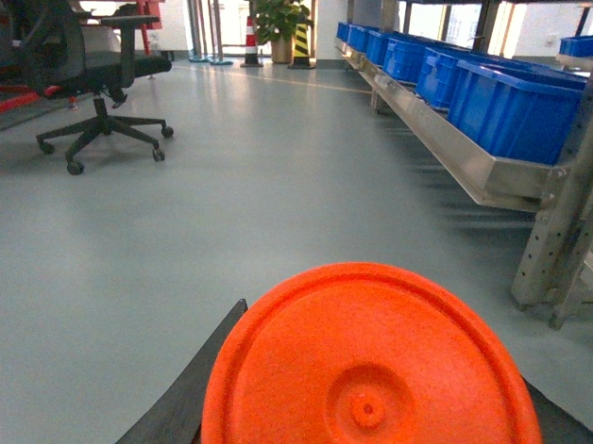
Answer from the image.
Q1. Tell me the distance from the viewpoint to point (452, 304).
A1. Around 6.8 cm.

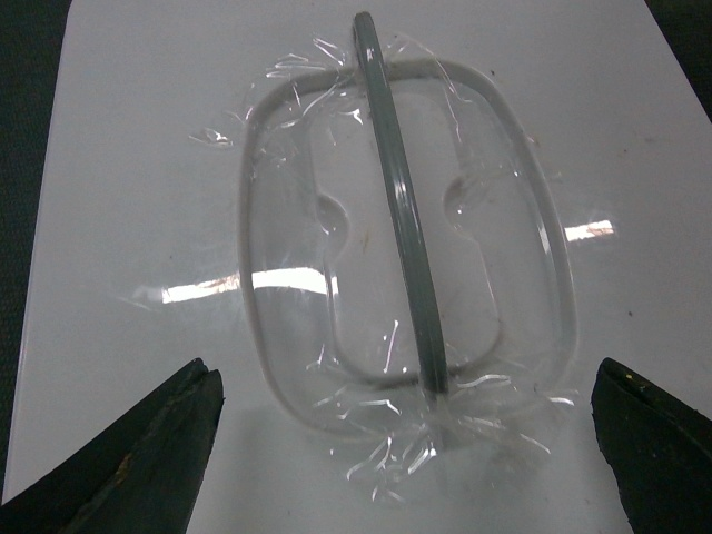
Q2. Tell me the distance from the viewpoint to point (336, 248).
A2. Around 13.4 cm.

